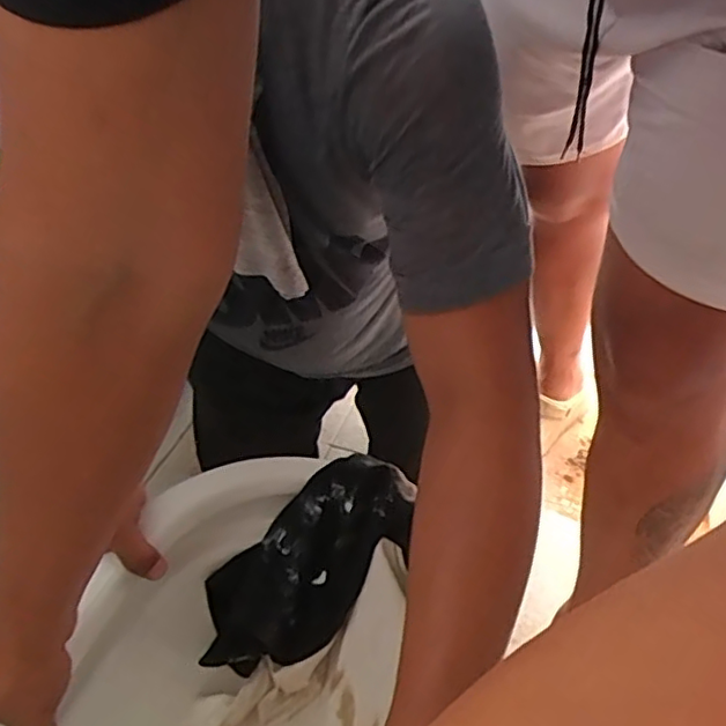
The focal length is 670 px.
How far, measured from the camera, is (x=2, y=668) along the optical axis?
1.333ft

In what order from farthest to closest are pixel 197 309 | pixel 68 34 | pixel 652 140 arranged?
1. pixel 652 140
2. pixel 197 309
3. pixel 68 34

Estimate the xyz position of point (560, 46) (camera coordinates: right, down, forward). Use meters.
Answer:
(0.164, -0.263, 0.558)

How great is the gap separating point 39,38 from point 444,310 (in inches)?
11.12

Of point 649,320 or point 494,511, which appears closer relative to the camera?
point 494,511

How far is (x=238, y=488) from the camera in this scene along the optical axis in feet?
1.935

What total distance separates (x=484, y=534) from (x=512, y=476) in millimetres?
41

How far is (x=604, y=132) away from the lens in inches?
25.52

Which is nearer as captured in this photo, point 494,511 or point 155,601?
point 494,511

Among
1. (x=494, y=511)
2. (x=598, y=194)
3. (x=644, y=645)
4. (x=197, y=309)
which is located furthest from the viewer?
(x=598, y=194)

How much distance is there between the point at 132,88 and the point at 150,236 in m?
0.057

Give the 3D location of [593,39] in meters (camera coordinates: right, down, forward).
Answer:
(0.169, -0.237, 0.491)

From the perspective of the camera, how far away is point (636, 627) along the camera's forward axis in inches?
5.80

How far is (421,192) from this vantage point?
43.2cm

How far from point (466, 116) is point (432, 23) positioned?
5.7 cm

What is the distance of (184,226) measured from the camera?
262 mm

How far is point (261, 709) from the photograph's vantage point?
1.919 feet

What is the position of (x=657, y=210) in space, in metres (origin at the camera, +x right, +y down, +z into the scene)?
(0.211, -0.109, 0.480)

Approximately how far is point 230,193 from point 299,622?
0.420 metres

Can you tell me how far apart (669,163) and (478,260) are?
167 millimetres

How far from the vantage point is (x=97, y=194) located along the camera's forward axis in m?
0.240

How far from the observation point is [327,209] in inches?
21.29

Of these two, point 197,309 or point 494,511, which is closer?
point 197,309
